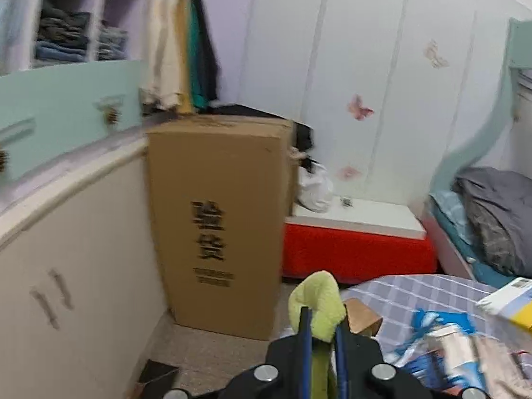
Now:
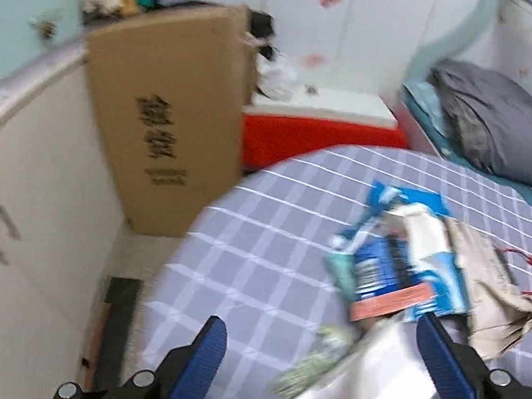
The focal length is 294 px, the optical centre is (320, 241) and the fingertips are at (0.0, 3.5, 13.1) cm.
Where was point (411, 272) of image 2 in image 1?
[447, 379]
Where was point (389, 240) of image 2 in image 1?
[430, 356]
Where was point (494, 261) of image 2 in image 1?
[510, 364]
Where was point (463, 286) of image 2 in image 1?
[485, 386]
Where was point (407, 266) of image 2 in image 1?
[444, 375]
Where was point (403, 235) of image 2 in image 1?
[441, 352]
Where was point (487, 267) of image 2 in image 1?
[504, 369]
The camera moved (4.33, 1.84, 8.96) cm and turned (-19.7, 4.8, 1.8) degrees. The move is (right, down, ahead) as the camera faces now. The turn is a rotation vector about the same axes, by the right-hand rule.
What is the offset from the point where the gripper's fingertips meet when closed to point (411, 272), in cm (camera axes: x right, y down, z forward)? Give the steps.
Same point in image 1: (447, 379)
Lens distortion: too large to triangulate
Depth ≈ 21.9 cm
Right of the camera ≈ 7.1 cm
Down from the camera ≈ 2.4 cm
From the fingertips = (right, down, depth) - fingertips = (7.1, 2.4, 21.9) - (0.0, 3.5, 13.1) = (7.1, -1.1, 8.8) cm
Between the fingers? no
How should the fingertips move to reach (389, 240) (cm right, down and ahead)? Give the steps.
Same point in image 1: (430, 356)
Lens distortion: too large to triangulate
Depth ≈ 24.4 cm
Right of the camera ≈ 5.9 cm
Down from the camera ≈ -0.1 cm
From the fingertips = (right, down, depth) - fingertips = (5.9, -0.1, 24.4) - (0.0, 3.5, 13.1) = (5.9, -3.6, 11.3) cm
Between the fingers? no
